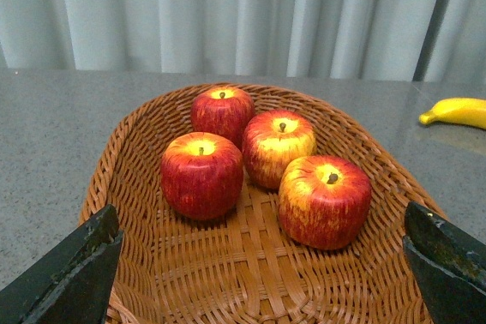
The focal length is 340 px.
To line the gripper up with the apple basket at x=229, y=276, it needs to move 0.2 inches left.
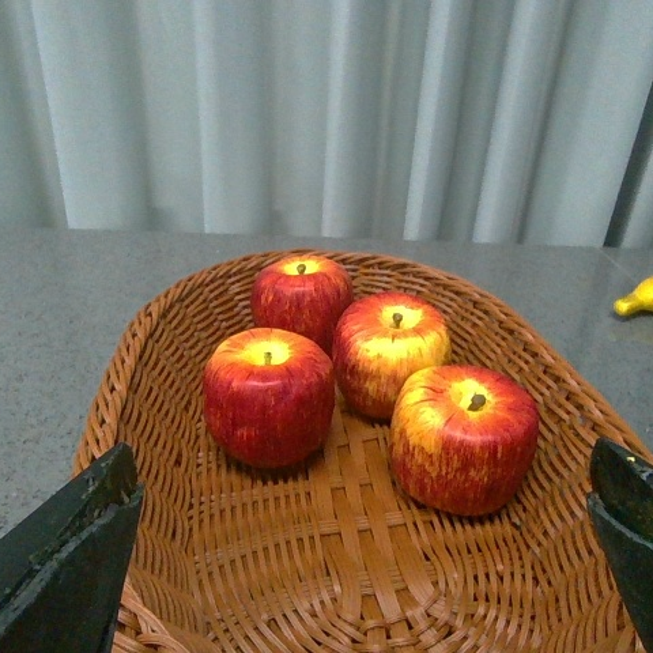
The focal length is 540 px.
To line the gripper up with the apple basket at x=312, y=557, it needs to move 0.2 inches left.
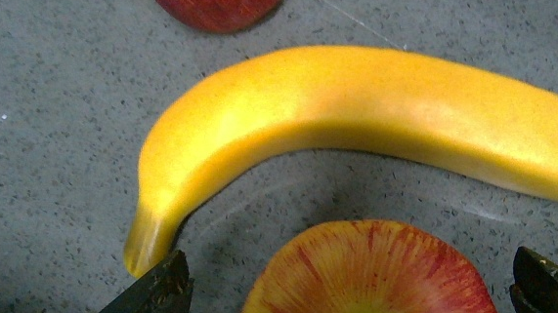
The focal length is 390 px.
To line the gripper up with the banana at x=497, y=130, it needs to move 2.2 inches right.
